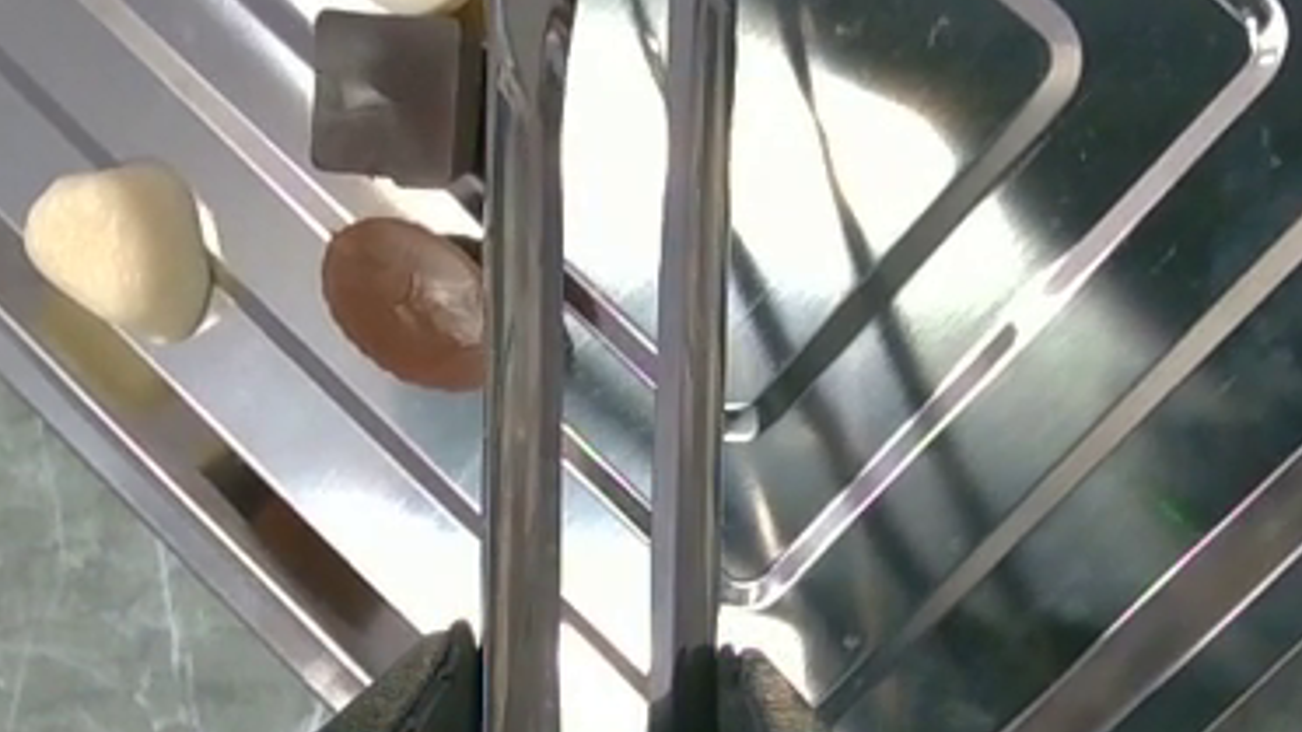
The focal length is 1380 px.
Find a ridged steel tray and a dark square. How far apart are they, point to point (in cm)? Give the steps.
Ridged steel tray: pixel (1219, 358), depth ~ 22.0 cm
Dark square: pixel (390, 96), depth ~ 22.7 cm
Offset in the image plane ~ 14.2 cm
Depth offset = 22.7 - 22.0 = 0.7 cm
Straight-line distance = sqrt(offset in the image plane**2 + depth offset**2) = sqrt(14.2**2 + 0.7**2) = 14.2 cm
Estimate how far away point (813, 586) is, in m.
0.241
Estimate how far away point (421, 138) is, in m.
0.227
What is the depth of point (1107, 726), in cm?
22.5
